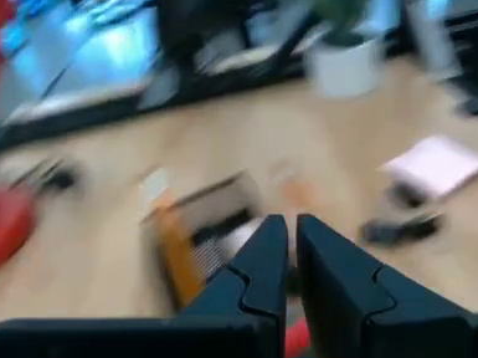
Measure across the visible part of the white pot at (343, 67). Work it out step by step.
Real size: about 10.8 cm
Edges: (307, 69), (382, 66)
Apparent size = sqrt((382 - 307)^2 + (69 - 66)^2) = 75 px
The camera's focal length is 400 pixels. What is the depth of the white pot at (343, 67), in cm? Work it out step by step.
Distance from the camera = focal length * real size / apparent size = 400 * 10.8 / 75 = 57.6 cm
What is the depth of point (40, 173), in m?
0.574
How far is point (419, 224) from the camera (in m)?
0.358
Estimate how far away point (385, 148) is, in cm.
47.2
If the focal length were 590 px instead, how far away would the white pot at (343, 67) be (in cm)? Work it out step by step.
Distance from the camera = focal length * real size / apparent size = 590 * 10.8 / 75 = 85.0 cm
